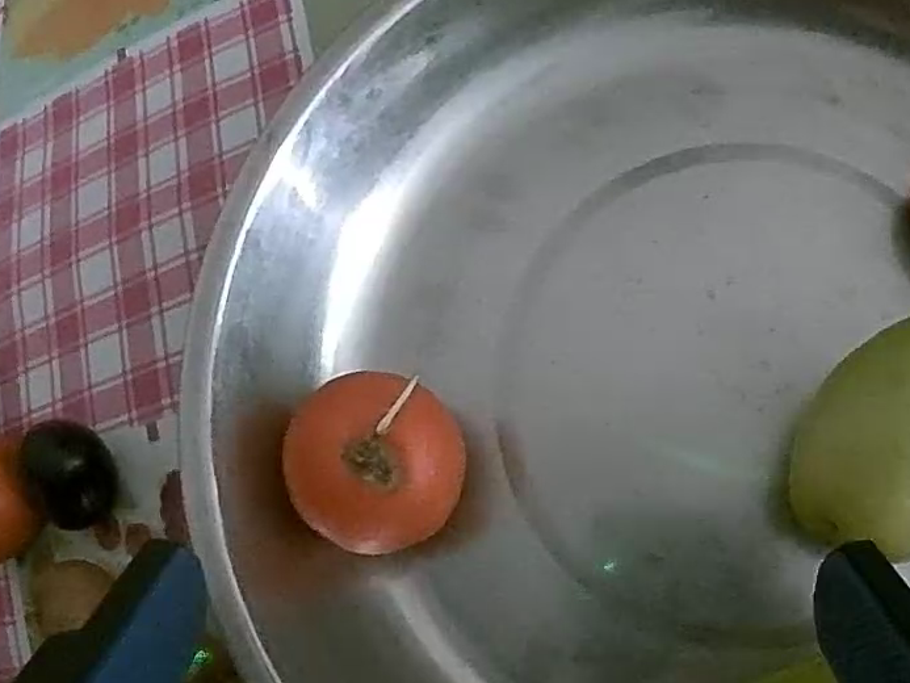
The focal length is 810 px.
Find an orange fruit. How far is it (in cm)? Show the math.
Pixel: (373, 453)
Edge pixels: (282, 462), (465, 462)
Span in the image = 465 - 282 = 183 px
Real span ≈ 3.5 cm
Distance = focal length × real span / span in the image = 810 × 3.5 / 183 = 15.5 cm
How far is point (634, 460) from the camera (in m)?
0.17
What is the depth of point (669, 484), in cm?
16.2
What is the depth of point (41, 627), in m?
0.18
